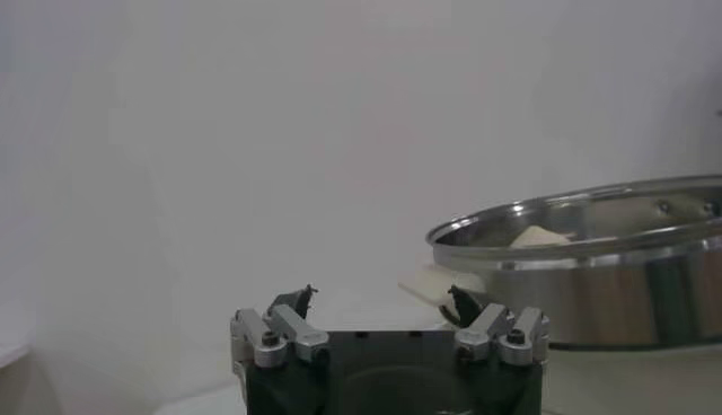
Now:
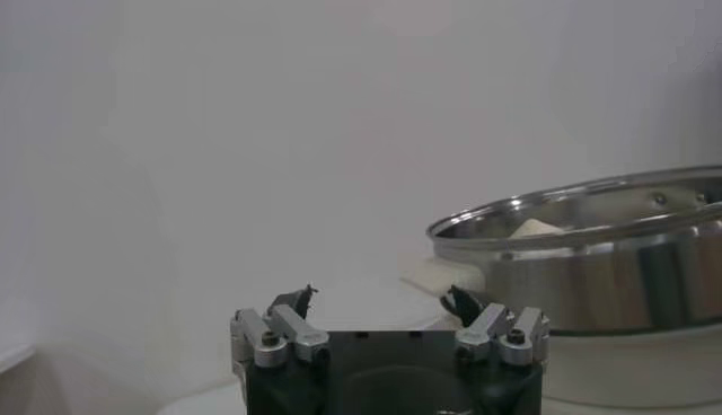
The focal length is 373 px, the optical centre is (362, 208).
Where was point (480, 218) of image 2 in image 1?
[480, 223]
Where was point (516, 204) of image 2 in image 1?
[517, 210]
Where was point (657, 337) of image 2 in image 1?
[663, 354]
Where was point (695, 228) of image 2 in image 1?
[704, 241]
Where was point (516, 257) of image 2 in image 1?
[517, 267]
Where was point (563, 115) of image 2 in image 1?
[567, 119]
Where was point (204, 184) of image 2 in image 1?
[203, 184]
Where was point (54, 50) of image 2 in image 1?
[53, 46]
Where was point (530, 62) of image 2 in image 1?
[534, 65]
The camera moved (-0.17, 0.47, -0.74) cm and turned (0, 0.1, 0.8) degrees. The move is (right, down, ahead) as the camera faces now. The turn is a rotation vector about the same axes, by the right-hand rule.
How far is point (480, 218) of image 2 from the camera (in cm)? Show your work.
In image 1: (480, 223)
Lens distortion: small
Without the rotation = (480, 223) rotated by (0, -0.1, -0.8) degrees = (479, 221)
Disparity in y = 221 − 218 = 3 px, too small to triangulate
Depth by eye ≈ 46.6 cm
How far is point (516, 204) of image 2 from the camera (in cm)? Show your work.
In image 1: (517, 210)
Lens distortion: small
Without the rotation = (517, 210) rotated by (0, -0.1, -0.8) degrees = (516, 208)
Disparity in y = 208 − 204 = 4 px, too small to triangulate
Depth by eye ≈ 47.9 cm
